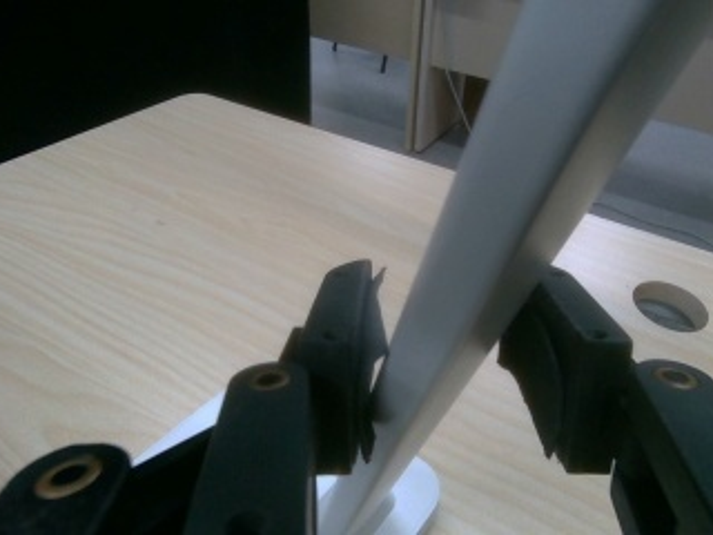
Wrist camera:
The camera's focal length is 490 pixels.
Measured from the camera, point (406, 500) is 21.0 cm away.
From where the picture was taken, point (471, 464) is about 23.5 cm away.
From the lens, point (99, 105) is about 95.7 cm away.
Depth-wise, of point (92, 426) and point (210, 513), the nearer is point (210, 513).
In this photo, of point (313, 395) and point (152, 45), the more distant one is point (152, 45).
